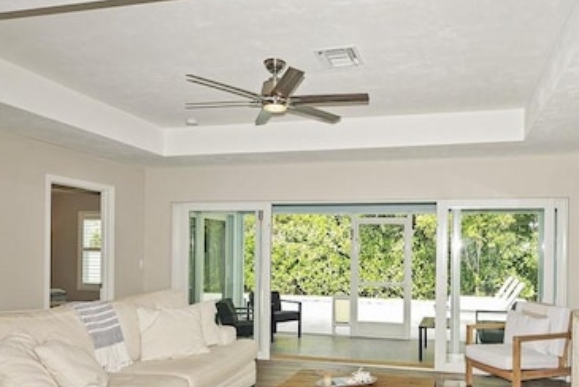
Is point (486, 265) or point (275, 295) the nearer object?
point (486, 265)

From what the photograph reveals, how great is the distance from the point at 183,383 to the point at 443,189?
3600 mm

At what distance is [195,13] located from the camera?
10.5 ft

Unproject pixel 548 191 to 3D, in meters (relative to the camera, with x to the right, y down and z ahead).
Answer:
(2.88, -0.03, 5.37)

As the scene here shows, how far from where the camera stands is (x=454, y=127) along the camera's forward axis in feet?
16.3

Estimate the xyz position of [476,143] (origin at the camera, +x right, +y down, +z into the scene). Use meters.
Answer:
(1.85, -0.49, 4.88)

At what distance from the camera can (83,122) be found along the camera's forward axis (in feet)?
16.4

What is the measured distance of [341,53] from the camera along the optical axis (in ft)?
11.8

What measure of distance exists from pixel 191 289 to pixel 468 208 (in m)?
3.83

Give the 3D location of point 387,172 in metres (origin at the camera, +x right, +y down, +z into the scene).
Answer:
(1.18, -0.24, 5.97)

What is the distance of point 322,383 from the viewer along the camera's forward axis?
11.0ft

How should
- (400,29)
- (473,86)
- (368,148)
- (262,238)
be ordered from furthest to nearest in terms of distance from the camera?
(262,238), (368,148), (473,86), (400,29)

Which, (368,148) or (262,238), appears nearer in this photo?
(368,148)

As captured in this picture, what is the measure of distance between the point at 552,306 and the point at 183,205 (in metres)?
4.73

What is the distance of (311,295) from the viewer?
9720 mm

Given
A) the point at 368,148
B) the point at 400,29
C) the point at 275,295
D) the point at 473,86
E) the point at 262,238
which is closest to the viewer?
the point at 400,29

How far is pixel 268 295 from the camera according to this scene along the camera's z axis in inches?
257

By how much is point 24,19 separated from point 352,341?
6.26 metres

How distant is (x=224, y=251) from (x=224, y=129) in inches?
71.7

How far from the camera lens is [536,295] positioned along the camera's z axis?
5411 millimetres

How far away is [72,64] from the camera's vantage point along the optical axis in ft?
13.7

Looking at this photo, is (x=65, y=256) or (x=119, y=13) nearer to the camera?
(x=119, y=13)
